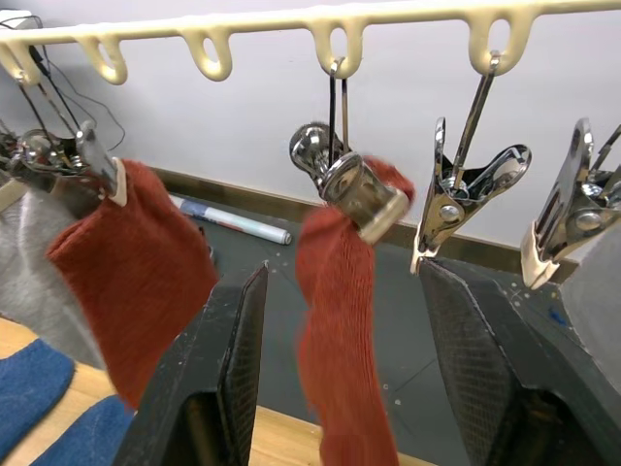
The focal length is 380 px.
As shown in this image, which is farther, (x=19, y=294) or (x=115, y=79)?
(x=19, y=294)

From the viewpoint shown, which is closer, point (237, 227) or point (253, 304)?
point (253, 304)

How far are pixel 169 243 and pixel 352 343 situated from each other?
118mm

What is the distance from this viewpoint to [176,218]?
0.217 metres

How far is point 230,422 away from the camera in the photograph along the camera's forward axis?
2.48 inches

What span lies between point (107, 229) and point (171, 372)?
143 millimetres

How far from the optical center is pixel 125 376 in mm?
219

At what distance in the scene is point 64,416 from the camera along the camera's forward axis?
0.294 metres

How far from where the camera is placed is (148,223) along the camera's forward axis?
0.199 meters

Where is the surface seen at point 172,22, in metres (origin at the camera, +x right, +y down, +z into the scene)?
(-0.041, -0.063, 0.113)

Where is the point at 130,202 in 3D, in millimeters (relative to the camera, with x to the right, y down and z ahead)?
(-89, -15, 187)

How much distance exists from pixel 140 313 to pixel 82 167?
0.091 m

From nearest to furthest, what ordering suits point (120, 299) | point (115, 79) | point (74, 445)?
point (115, 79)
point (120, 299)
point (74, 445)

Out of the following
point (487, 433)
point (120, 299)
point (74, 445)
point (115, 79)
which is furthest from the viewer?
point (74, 445)

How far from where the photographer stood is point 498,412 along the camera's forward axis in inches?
2.50

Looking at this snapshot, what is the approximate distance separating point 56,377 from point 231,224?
99.2cm

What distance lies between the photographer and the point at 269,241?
125.1cm

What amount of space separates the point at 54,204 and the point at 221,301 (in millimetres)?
142

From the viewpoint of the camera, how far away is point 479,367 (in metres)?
0.070

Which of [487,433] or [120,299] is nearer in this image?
[487,433]

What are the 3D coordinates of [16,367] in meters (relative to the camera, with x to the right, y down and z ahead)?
(-0.242, 0.110, 0.311)

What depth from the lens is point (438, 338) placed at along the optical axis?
9.5 cm

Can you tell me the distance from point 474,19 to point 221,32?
6.7cm
